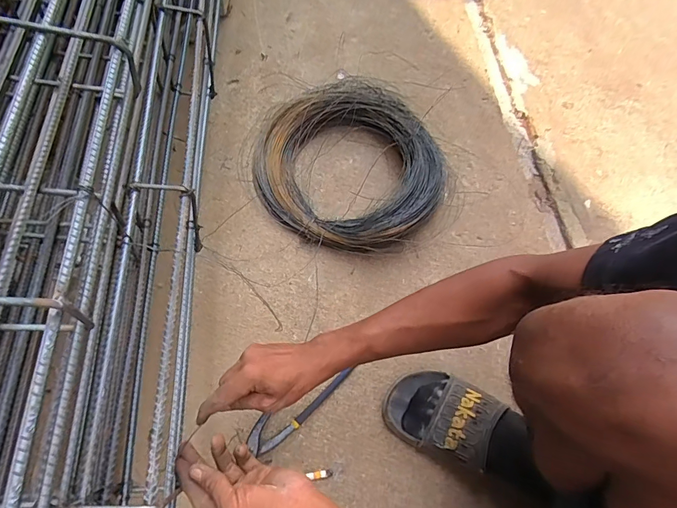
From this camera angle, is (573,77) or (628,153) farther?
(573,77)

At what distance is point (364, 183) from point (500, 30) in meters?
0.566

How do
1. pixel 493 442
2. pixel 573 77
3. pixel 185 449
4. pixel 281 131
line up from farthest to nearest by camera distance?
1. pixel 573 77
2. pixel 281 131
3. pixel 493 442
4. pixel 185 449

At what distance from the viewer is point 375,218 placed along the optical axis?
0.626m

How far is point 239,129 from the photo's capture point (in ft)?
2.499

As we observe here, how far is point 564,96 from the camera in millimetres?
850

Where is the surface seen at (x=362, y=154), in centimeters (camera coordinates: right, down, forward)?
(4.4, -19.5, 75.9)

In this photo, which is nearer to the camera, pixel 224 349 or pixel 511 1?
pixel 224 349

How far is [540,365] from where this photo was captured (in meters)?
0.216

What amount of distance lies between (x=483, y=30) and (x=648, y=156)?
46.1 centimetres

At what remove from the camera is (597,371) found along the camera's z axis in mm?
189

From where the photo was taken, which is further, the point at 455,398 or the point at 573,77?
the point at 573,77

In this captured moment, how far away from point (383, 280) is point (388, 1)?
0.754 metres

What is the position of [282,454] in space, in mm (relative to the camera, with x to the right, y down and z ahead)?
(-78, 272, 520)

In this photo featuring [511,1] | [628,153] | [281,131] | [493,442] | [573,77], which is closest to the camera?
[493,442]

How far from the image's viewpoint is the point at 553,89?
2.825 feet

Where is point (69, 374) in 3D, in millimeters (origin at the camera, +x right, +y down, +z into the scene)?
(-203, 91, 277)

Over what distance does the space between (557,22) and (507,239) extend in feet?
2.067

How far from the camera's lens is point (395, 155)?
0.741 m

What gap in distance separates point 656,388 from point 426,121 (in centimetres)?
67.4

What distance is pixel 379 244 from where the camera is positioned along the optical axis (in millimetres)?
627

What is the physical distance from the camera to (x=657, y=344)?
0.591ft

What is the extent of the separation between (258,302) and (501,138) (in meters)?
0.596
